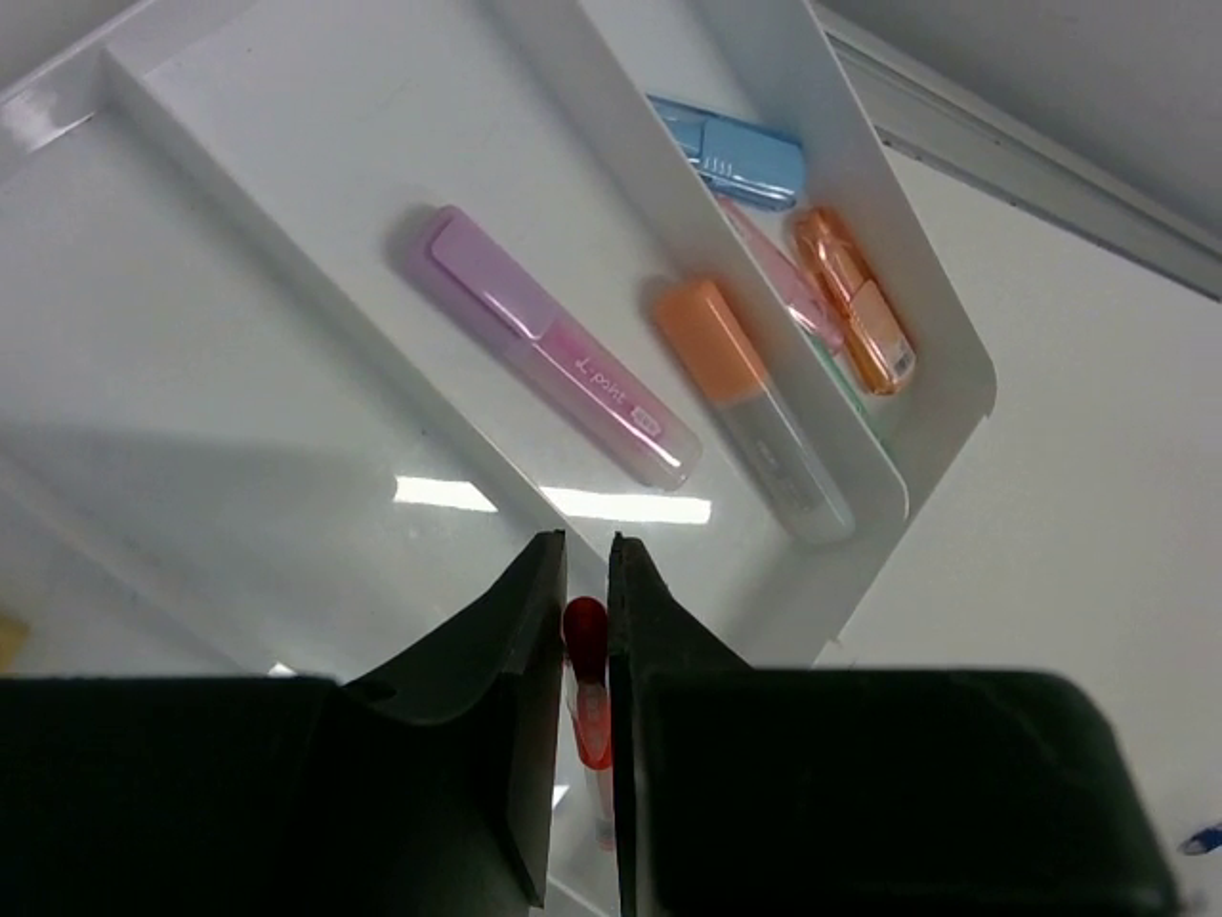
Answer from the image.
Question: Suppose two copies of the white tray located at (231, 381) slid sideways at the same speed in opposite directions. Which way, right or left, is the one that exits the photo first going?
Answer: Left

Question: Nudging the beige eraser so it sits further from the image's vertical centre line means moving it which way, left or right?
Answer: Left

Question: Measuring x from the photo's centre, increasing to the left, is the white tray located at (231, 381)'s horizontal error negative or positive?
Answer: Positive

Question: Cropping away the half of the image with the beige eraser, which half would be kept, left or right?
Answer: Right

